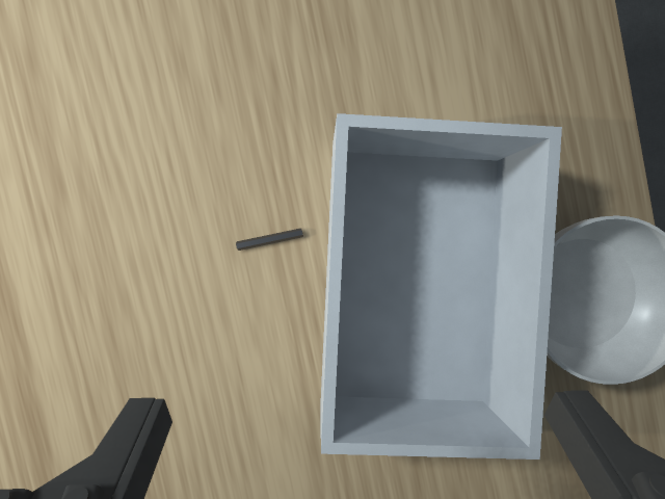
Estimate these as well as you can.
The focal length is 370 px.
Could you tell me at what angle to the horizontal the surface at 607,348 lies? 44°
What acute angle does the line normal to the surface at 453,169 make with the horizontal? 90°
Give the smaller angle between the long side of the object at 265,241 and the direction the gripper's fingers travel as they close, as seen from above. 12°
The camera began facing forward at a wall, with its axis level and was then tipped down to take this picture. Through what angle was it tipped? 87°
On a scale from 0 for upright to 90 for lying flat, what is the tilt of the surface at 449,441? 2°
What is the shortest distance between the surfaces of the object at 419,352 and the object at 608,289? 0.7 cm
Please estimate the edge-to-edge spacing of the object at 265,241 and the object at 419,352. 2.0 cm
